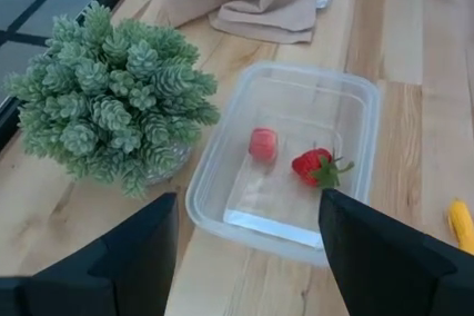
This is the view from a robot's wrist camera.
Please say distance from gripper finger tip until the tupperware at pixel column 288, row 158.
232 mm.
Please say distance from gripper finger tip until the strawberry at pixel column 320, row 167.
201 mm.
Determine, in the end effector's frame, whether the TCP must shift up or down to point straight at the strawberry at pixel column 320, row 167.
Down.
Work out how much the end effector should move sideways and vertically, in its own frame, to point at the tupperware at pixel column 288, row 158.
Right: 58 mm; down: 71 mm.
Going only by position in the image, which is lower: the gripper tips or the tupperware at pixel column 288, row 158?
The gripper tips.
